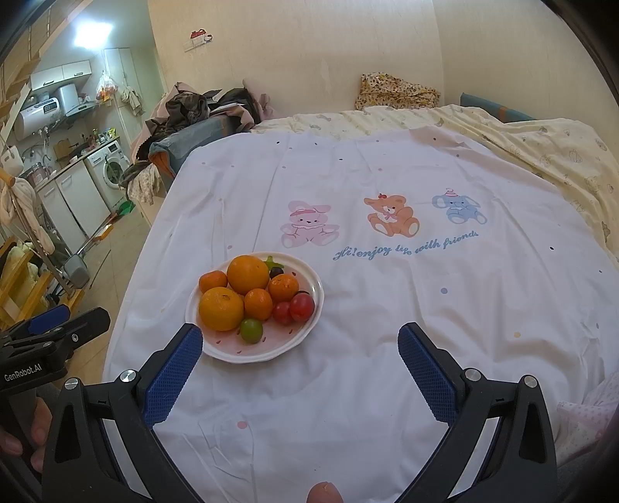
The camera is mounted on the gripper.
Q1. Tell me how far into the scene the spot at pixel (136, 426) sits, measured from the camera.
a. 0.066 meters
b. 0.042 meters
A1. b.

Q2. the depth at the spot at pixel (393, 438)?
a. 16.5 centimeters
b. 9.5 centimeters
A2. a.

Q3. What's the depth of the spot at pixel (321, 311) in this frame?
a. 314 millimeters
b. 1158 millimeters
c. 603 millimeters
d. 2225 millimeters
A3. a.

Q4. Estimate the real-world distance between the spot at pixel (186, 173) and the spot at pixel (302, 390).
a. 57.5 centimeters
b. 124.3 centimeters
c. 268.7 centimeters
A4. a.

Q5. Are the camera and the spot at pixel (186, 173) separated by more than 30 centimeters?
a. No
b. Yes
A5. b.

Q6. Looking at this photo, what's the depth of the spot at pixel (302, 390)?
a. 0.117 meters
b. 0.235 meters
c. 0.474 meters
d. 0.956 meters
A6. b.

